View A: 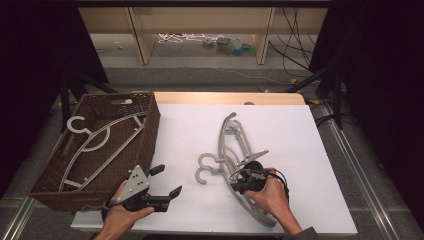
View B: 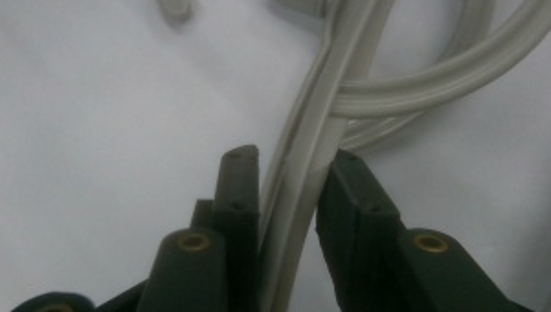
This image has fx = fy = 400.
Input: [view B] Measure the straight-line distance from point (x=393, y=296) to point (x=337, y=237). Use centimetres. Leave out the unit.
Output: 1.8
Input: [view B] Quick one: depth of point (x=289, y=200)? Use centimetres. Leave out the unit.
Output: 9.2
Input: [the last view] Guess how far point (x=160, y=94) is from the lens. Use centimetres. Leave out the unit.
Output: 16.0
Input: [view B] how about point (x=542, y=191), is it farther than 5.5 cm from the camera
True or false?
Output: true
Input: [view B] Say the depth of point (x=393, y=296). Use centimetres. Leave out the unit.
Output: 6.8
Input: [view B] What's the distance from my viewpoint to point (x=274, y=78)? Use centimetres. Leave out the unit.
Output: 15.6
